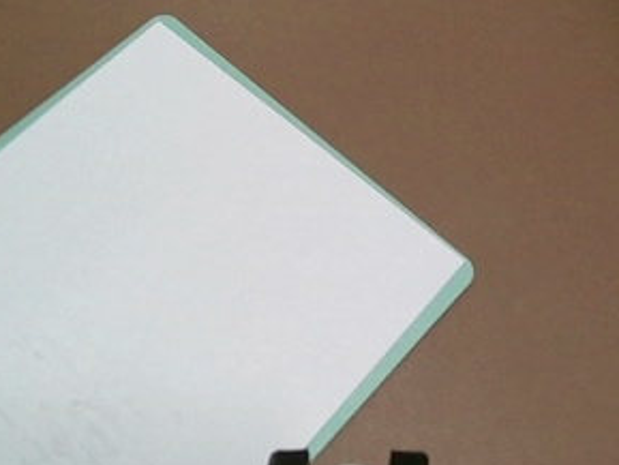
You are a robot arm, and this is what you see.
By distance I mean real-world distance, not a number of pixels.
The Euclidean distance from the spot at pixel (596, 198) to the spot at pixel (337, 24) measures 0.170 metres.
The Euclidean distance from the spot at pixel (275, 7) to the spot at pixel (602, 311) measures 0.240 metres.
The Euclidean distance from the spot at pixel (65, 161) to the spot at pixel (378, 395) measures 0.192 metres.
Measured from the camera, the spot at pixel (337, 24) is 0.457 metres away.
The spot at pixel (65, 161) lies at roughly 0.425 metres from the camera.
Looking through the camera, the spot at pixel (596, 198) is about 0.414 metres away.
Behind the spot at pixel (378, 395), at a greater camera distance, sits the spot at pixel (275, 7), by 0.085 metres.
